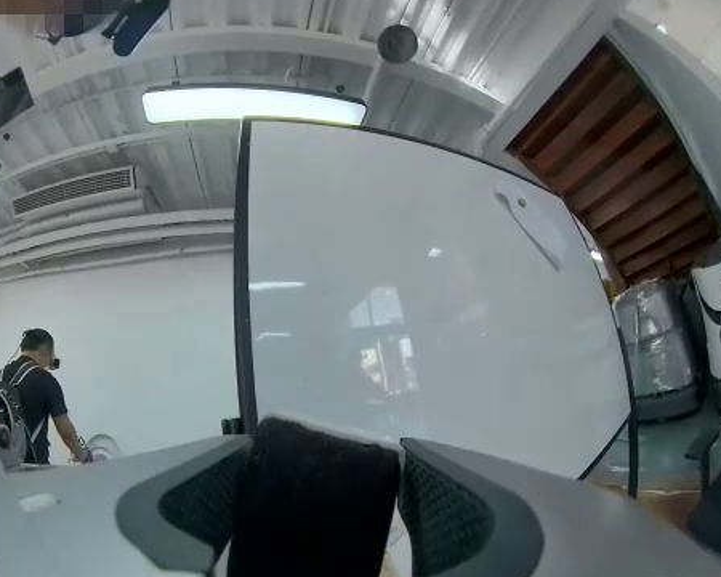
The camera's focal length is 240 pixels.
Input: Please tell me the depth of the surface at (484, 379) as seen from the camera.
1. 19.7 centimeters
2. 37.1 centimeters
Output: 2
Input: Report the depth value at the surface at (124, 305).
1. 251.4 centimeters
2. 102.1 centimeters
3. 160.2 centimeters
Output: 3
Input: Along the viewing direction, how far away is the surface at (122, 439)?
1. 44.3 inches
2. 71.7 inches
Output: 1
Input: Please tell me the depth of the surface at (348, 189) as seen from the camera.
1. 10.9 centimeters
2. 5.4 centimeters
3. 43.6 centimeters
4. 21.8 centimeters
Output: 3
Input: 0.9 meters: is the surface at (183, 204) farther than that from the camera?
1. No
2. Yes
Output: 2
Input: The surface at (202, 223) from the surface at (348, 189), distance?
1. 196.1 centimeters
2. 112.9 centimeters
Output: 1
